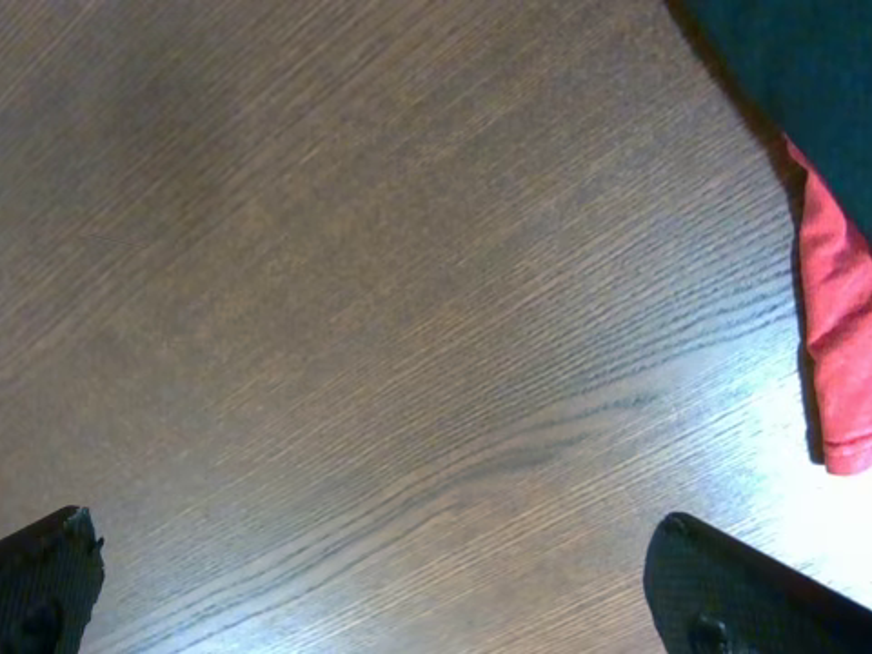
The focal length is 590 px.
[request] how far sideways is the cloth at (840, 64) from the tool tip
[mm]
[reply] right: 161
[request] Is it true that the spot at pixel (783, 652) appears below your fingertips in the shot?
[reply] yes
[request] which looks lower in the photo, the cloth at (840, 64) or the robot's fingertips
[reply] the robot's fingertips
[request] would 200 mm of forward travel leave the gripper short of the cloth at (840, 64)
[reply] no
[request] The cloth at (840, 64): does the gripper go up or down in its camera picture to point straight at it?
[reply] up
